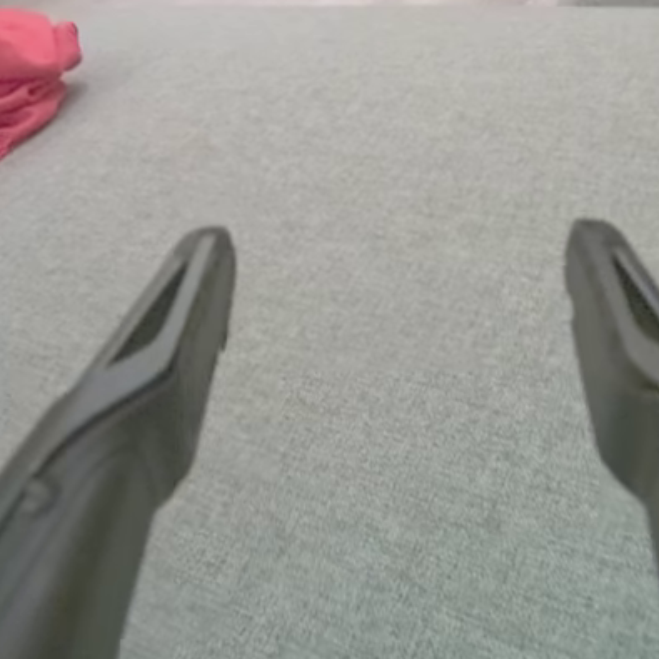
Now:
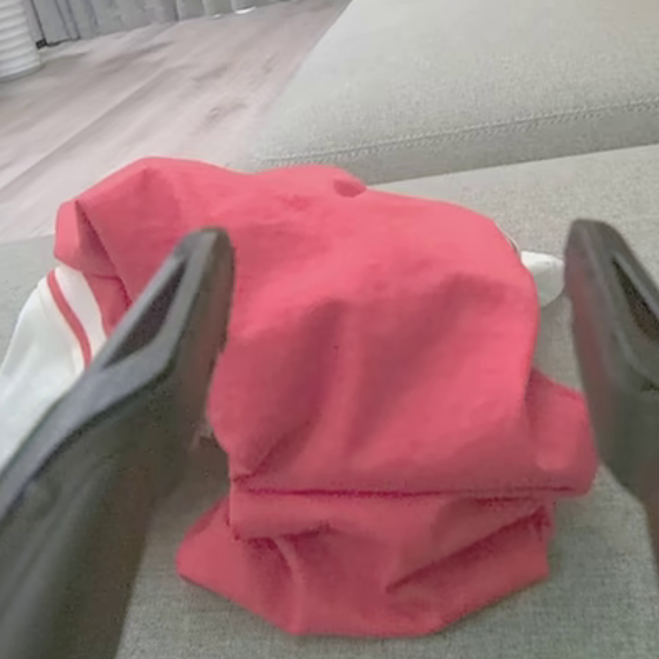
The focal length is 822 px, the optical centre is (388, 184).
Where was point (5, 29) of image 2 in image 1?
out of view
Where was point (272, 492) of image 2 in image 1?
out of view
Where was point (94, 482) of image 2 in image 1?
on the gripper
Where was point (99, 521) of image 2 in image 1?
on the gripper
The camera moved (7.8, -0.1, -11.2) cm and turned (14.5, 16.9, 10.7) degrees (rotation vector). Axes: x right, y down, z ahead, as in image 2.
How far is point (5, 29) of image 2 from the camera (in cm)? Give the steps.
In image 1: out of view, so can't triangulate
Depth: about 346.9 cm
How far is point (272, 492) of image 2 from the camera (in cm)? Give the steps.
In image 1: out of view, so can't triangulate
Depth: about 21.9 cm
